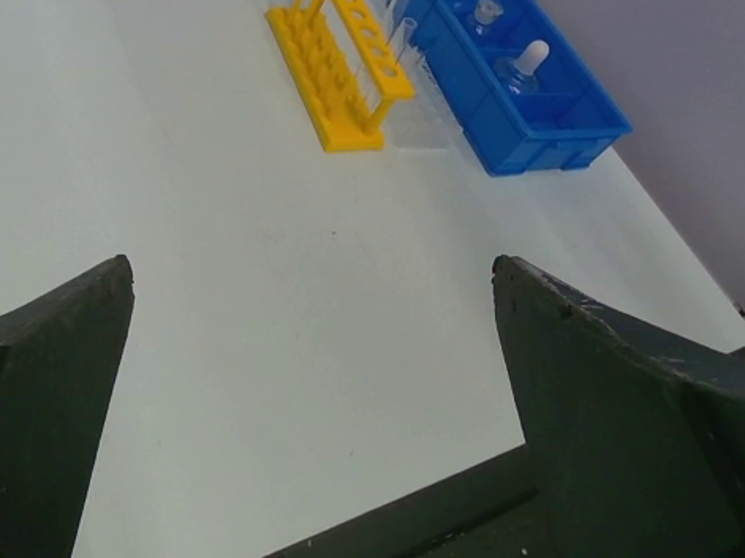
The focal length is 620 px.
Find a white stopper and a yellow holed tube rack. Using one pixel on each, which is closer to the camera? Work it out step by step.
White stopper: pixel (538, 51), depth ≈ 79.9 cm
Yellow holed tube rack: pixel (348, 124), depth ≈ 71.3 cm
Comparison: 71.3 < 79.9
Closer to the camera: yellow holed tube rack
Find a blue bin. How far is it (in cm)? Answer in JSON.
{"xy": [518, 122], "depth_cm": 72.4}
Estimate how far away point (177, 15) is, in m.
0.741
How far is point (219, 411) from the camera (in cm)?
48.0
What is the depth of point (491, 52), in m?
0.851
